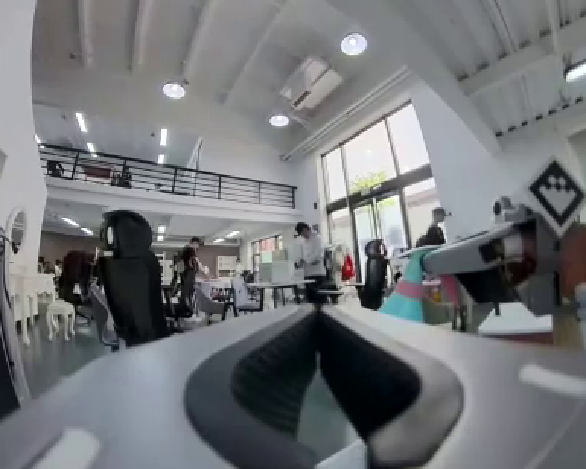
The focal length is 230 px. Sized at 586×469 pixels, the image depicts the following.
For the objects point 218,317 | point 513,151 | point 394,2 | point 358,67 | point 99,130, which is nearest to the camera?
point 394,2

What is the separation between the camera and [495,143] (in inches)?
104.27

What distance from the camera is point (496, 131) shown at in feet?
8.78

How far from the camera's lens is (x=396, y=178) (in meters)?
4.92

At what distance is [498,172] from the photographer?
9.588 ft

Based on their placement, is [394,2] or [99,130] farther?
[99,130]

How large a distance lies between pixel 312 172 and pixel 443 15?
586.8 cm

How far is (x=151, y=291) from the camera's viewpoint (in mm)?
789

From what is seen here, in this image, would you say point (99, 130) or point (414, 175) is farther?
point (99, 130)

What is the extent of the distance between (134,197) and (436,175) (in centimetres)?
650.4

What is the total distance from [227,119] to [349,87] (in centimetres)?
367.9

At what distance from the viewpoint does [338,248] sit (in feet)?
19.93

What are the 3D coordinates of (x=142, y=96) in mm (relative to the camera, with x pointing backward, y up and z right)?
(-4938, 3489, -4129)

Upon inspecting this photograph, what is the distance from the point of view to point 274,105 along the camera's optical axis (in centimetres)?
622.5

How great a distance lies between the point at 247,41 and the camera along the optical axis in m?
4.20

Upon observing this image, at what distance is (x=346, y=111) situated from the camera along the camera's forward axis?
5176 mm

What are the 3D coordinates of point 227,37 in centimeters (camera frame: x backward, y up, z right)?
(-401.8, 437.9, -160.1)

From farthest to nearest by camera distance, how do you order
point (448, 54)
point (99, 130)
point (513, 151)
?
point (99, 130) → point (513, 151) → point (448, 54)

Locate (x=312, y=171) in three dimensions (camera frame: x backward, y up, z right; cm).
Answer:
(-687.3, 193.3, 60.0)

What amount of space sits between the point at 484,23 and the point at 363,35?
10.726 feet

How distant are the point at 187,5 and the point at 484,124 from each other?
596.6 cm

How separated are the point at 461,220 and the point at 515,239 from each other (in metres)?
4.34

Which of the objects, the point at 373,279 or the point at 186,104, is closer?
the point at 373,279
